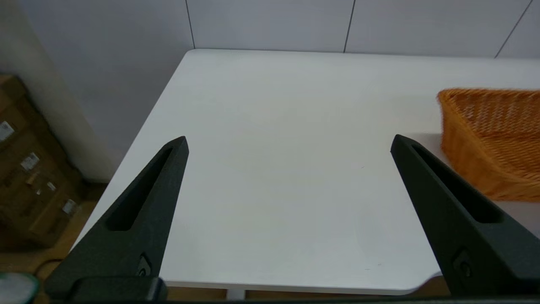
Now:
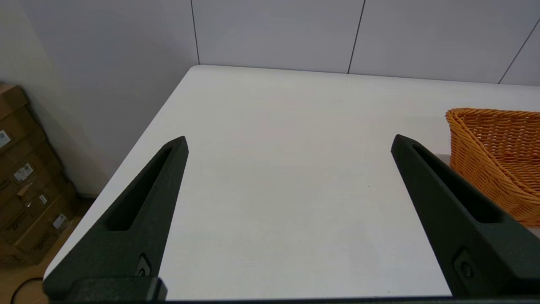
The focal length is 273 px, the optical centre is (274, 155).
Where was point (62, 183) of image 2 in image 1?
[67, 170]
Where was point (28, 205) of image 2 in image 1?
[37, 192]
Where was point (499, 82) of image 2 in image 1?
[497, 55]
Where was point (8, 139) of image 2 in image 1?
[12, 130]
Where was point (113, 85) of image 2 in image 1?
[109, 72]
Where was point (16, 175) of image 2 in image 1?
[23, 164]
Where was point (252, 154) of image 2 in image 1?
[250, 140]
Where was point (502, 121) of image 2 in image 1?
[491, 101]
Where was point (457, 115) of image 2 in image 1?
[448, 96]
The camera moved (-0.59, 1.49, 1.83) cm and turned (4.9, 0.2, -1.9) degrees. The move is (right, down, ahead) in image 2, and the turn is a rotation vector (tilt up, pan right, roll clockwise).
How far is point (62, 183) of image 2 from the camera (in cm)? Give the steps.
In image 1: (67, 170)
Lens distortion: small
Corrected for the turn = (67, 170) rotated by (-4.9, -0.2, 1.9) degrees = (63, 187)
Parallax in y = 187 - 183 = 4 px, too small to triangulate
Estimated depth ≈ 105.4 cm
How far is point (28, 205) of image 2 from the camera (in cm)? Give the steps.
In image 1: (37, 192)
Lens distortion: small
Corrected for the turn = (37, 192) rotated by (-4.9, -0.2, 1.9) degrees = (30, 208)
Parallax in y = 208 - 205 = 3 px, too small to triangulate
Estimated depth ≈ 93.4 cm
